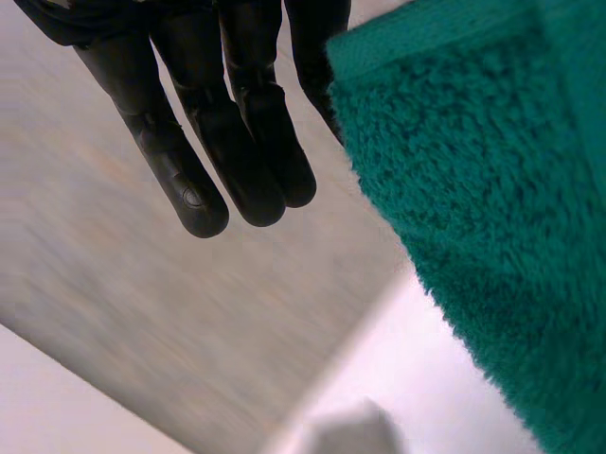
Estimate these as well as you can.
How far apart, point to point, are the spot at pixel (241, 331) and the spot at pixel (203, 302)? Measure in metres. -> About 0.073 metres.
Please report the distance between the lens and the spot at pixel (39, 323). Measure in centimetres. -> About 52.7 centimetres.
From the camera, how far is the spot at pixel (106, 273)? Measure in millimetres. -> About 535 millimetres.
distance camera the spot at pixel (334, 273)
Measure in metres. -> About 0.573 metres.
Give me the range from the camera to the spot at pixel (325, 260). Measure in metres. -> About 0.571 metres.
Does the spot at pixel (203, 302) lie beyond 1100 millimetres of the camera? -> No.
